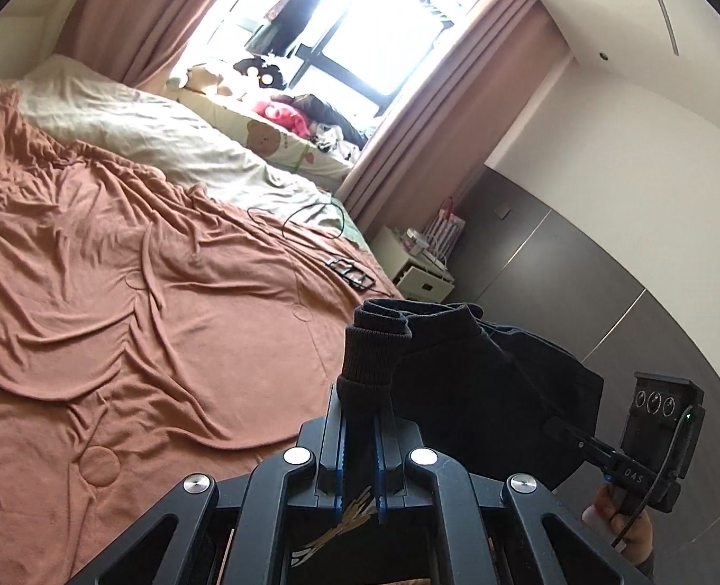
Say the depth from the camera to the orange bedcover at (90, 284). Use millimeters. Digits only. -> 419
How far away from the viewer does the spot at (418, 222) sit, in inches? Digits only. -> 76.1
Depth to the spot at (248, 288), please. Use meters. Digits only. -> 0.682
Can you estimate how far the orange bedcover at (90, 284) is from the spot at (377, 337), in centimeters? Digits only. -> 56.8
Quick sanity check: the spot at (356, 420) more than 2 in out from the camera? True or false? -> True.
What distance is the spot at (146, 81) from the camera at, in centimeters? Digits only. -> 91.5
